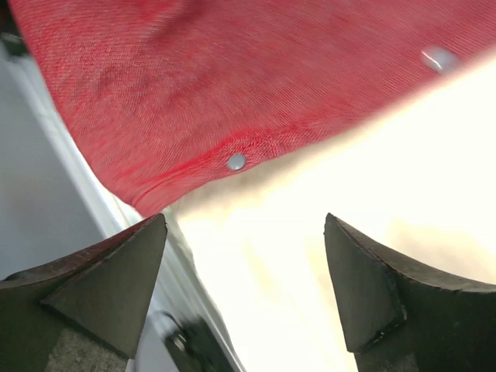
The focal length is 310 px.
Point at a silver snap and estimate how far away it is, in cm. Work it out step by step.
Location: (436, 57)
Opposite edges: (423, 51), (454, 67)
Span in the image = √((454 - 423)² + (67 - 51)²) = 35 px
Actual span ≈ 1.9 cm
Distance from the camera = focal length · actual span / span in the image = 310 · 1.9 / 35 = 16.8 cm
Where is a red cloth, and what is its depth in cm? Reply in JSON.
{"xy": [166, 88], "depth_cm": 21.9}
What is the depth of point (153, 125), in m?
0.225
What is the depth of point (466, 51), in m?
0.157
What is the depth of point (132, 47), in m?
0.217
